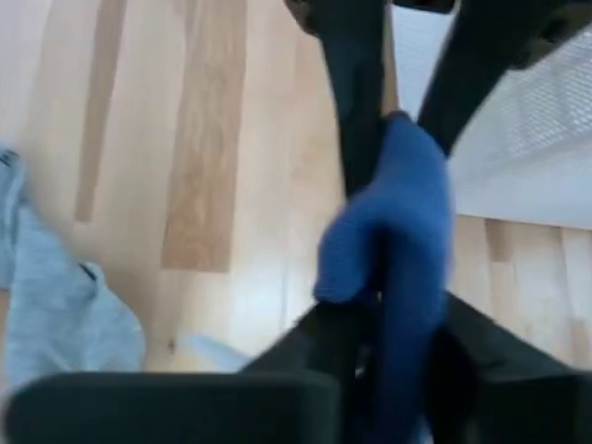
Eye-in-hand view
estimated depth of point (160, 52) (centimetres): 31
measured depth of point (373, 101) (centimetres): 10
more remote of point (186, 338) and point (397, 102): point (397, 102)
